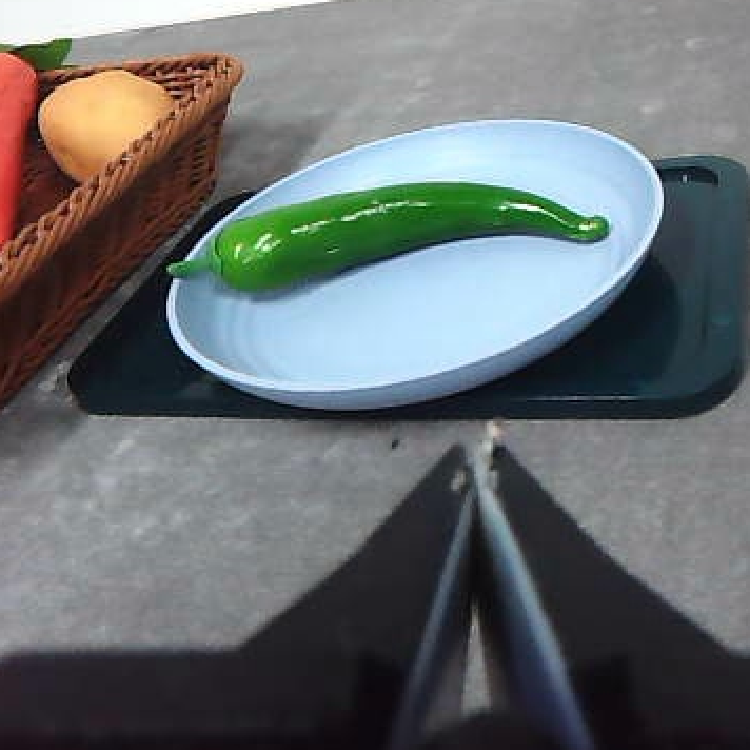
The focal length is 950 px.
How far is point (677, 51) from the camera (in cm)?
53.7
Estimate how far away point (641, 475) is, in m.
0.28
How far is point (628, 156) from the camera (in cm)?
39.4
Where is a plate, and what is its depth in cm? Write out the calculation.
Location: (432, 321)
Opposite edges: (176, 339), (663, 193)
Size in pixels = √((663 − 176)² + (339 − 193)²) = 508 px
Physical size ≈ 18.9 cm
Depth = focal length × physical size ÷ size in pixels = 950 × 18.9 ÷ 508 = 35.3 cm
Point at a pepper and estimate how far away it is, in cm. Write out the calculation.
Location: (293, 245)
Opposite edges: (195, 257), (558, 203)
Size in pixels = √((558 − 195)² + (257 − 203)²) = 367 px
Physical size ≈ 15.0 cm
Depth = focal length × physical size ÷ size in pixels = 950 × 15.0 ÷ 367 = 38.8 cm
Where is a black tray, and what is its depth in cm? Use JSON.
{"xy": [666, 350], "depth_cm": 32.0}
